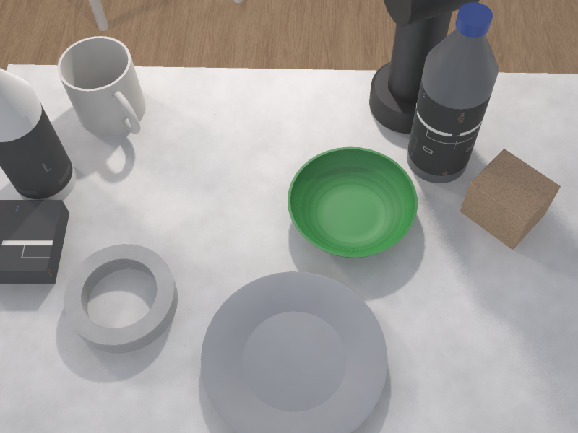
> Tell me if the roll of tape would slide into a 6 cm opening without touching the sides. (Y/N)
N
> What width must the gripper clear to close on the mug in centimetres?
7.8 cm
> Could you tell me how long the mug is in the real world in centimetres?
11.4 cm
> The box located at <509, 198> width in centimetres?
7.8 cm
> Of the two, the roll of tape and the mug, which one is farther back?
The mug
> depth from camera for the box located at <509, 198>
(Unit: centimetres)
70.2 cm
